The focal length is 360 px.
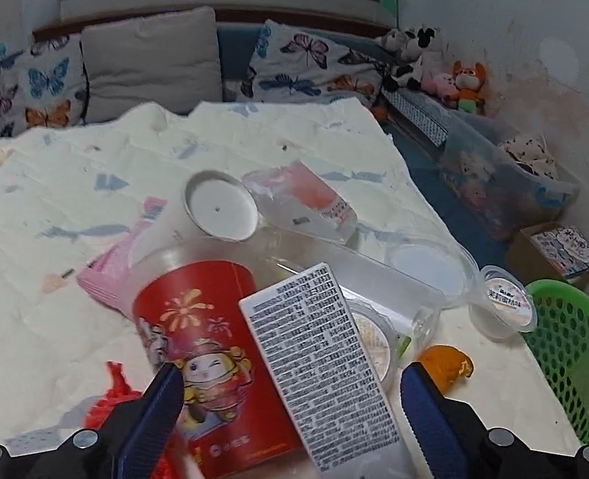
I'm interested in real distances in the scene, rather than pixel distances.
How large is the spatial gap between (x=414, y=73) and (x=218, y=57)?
858 mm

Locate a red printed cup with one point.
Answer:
(210,368)

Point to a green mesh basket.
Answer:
(585, 368)

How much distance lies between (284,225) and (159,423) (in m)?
0.175

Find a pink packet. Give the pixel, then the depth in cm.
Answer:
[106, 270], 23.6 cm

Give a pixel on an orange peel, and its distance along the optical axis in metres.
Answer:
(446, 362), 0.200 metres

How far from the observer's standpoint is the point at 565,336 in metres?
0.416

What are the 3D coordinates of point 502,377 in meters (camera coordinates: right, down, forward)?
(0.170, 0.108, 0.237)

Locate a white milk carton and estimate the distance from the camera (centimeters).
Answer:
(325,374), 13.4 centimeters

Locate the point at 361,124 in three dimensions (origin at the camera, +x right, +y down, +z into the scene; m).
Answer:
(0.107, -0.187, 0.549)

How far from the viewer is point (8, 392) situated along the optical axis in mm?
171

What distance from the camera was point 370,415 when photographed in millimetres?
130

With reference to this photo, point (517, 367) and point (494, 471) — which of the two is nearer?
point (494, 471)

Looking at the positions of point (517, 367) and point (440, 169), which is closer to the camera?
point (517, 367)

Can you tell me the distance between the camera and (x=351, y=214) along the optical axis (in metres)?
0.323

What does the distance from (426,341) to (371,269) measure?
69 mm

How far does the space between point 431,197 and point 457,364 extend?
941mm

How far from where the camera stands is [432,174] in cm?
118.8

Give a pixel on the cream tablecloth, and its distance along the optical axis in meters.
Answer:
[2,345], 0.197 meters

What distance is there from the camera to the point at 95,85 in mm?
1277

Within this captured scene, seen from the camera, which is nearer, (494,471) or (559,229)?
(494,471)

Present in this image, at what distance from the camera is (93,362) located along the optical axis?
0.206 metres

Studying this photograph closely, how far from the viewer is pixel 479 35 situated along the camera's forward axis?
1.194 meters
